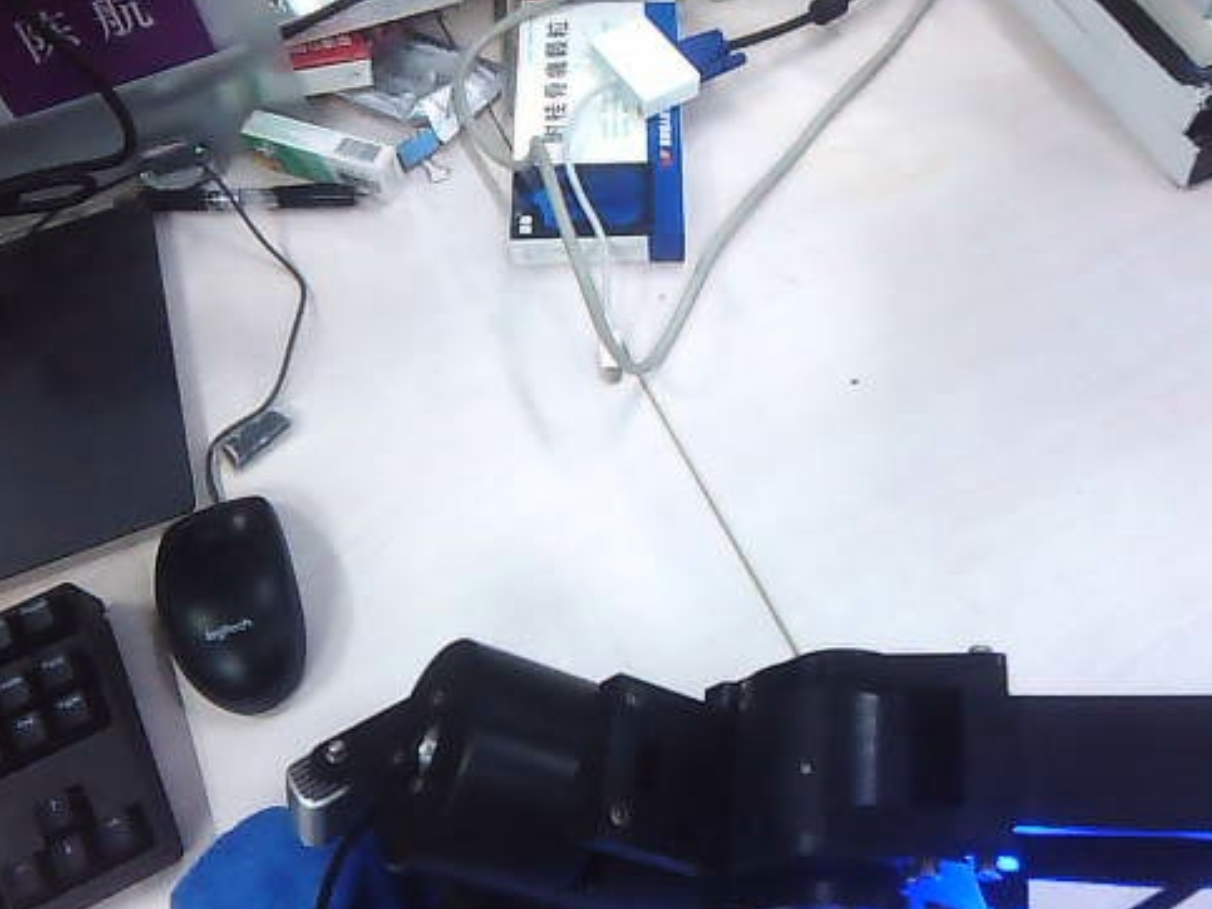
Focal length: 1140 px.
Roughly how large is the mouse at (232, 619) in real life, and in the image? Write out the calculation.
Physical size ~ 10.6 cm
Edges: (205, 508), (256, 715)
Size in the image = sqrt((256 - 205)**2 + (715 - 508)**2) = 213 px
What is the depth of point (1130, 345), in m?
0.596
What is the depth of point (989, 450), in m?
0.571
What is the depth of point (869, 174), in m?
0.663
